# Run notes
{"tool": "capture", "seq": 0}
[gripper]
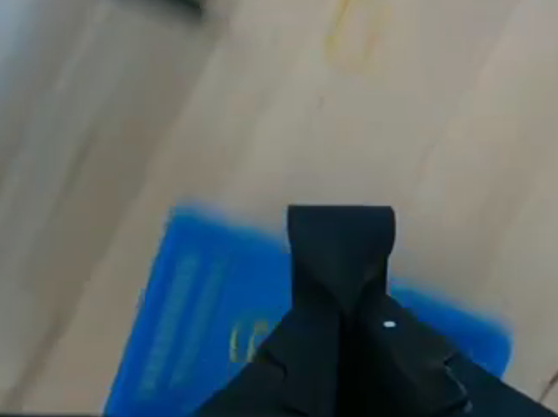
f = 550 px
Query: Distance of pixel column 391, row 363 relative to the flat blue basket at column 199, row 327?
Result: 0.230 metres
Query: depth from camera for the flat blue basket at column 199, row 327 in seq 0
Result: 0.291 metres
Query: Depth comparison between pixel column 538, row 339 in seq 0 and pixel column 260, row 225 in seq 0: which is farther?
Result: pixel column 260, row 225 in seq 0
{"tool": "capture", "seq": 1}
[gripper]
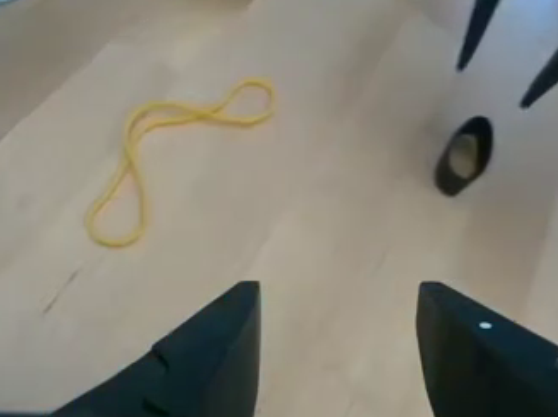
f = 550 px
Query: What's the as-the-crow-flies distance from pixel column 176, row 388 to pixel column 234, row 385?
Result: 0.015 metres
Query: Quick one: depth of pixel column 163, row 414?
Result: 0.058 metres
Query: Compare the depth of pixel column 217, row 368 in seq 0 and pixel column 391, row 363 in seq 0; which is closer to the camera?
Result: pixel column 391, row 363 in seq 0
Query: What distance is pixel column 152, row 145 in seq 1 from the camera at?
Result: 0.297 metres
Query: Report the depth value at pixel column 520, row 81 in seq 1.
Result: 0.392 metres
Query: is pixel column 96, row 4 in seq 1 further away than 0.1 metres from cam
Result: yes
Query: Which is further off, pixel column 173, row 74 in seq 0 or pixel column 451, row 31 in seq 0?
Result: pixel column 173, row 74 in seq 0
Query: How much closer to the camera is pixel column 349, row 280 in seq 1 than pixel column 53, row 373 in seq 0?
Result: 0.049 metres
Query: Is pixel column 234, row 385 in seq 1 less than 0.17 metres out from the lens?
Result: yes
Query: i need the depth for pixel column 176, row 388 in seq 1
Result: 0.064 metres
